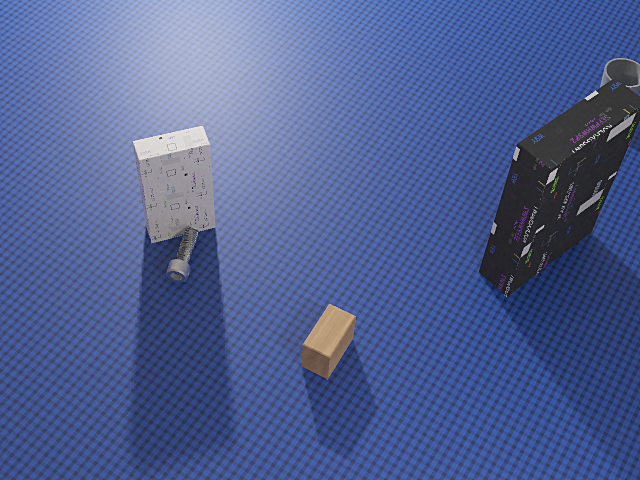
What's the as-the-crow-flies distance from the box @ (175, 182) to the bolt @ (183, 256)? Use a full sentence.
The bolt @ (183, 256) lies at a distance from the box @ (175, 182) of about 0.11 m.
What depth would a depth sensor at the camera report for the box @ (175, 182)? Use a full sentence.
As far as I can tell, the box @ (175, 182) is 1.34 m from the camera.
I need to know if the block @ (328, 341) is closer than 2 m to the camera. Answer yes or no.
yes
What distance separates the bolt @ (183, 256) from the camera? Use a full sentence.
The picture puts the bolt @ (183, 256) at a depth of 1.39 m.
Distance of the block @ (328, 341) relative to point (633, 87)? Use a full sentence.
The distance separating point (633, 87) and the block @ (328, 341) is roughly 0.65 m.
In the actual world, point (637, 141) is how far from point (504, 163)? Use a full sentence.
The real-world distance between point (637, 141) and point (504, 163) is approximately 0.23 m.
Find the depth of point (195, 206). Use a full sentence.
The distance between the camera and point (195, 206) comes out to 1.39 m.
